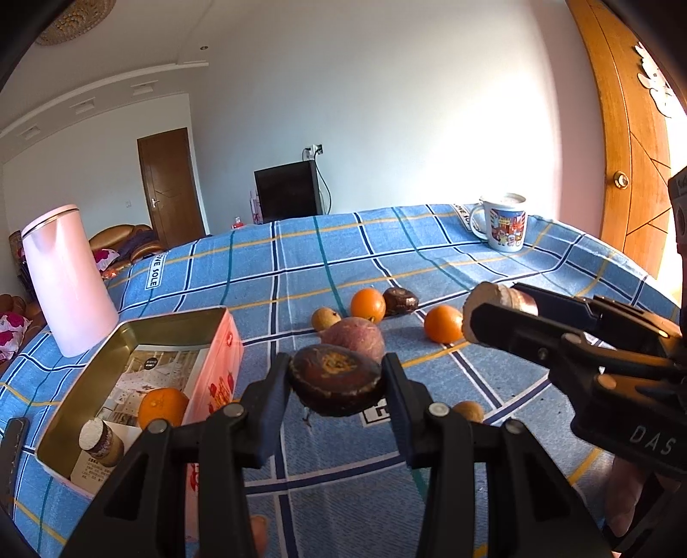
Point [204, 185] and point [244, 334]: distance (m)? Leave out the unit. 4.26
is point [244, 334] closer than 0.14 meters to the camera No.
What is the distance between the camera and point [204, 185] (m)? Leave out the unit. 3.57
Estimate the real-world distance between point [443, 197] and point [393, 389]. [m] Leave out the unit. 1.34
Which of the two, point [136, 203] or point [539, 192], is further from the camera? point [136, 203]
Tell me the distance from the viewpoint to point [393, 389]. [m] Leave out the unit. 0.09
